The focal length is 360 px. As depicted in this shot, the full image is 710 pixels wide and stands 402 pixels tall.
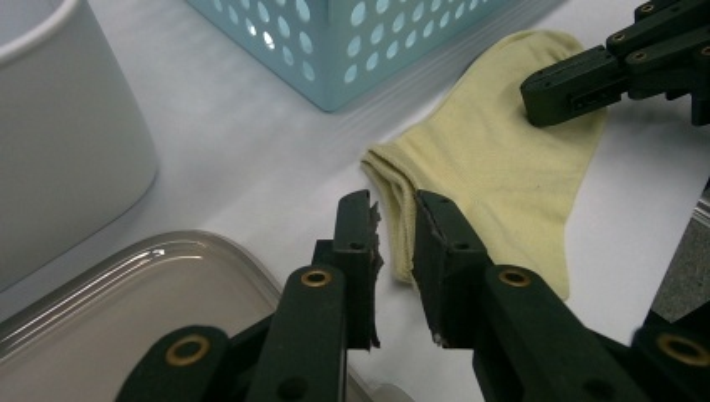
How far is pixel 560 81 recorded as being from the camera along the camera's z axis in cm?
17.0

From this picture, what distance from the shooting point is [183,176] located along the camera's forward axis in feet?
0.531

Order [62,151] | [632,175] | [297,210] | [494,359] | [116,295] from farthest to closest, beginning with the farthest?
[632,175], [297,210], [116,295], [62,151], [494,359]

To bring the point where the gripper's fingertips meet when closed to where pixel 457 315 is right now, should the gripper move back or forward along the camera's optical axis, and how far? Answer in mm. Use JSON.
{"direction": "back", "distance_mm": 37}

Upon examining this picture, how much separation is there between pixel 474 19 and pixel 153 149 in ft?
0.683

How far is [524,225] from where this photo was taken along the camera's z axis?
0.154 meters

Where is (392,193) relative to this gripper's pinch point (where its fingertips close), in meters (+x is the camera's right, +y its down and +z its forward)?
(0.006, -0.005, 0.049)

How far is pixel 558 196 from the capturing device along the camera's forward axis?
166 mm

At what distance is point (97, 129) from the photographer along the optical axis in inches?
4.51

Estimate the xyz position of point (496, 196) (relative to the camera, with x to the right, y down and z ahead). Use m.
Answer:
(0.062, -0.002, 0.161)

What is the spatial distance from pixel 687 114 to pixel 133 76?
1.037 ft

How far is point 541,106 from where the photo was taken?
17.8 centimetres

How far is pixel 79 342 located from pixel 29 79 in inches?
3.31

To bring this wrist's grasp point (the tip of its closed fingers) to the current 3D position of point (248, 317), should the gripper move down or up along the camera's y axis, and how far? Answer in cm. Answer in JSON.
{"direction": "down", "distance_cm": 4.0}

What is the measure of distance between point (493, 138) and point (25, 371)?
20.3cm

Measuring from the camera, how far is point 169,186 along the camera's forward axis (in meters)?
0.158

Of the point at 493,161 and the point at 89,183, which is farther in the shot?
the point at 493,161

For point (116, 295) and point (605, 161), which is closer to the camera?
point (116, 295)

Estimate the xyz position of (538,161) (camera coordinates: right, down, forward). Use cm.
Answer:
(8.8, -1.9, 17.6)

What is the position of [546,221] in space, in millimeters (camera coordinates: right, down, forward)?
(84, 9, 159)

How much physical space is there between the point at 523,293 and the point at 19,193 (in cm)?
13.7

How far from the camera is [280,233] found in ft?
0.496

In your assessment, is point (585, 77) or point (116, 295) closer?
point (116, 295)

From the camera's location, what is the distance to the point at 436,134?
0.177 metres

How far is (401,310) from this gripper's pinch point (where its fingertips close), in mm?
49

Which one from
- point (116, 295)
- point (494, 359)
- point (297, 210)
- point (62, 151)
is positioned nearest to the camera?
point (494, 359)

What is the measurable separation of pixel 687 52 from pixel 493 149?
83 millimetres
